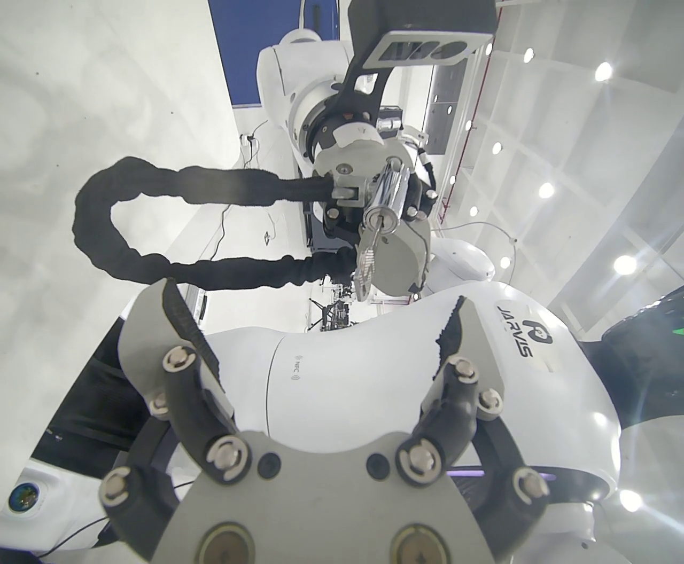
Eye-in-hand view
Which is closer: the keyhole located at column 381, row 218, pixel column 558, row 192? Reply in plain English.
=> Of pixel column 558, row 192 and the keyhole located at column 381, row 218, the one nearer the lens is the keyhole located at column 381, row 218.
How far does pixel column 98, row 281 lie from the point of view of this shot? Reply in plain English.
=> Pixel column 98, row 281 appears at a camera distance of 0.26 m.
What is the range offset of pixel column 292, row 213 behind pixel column 144, row 34? Reply in plain English.
=> Taking pixel column 144, row 34 as the reference, pixel column 292, row 213 is farther away by 3.21 m.
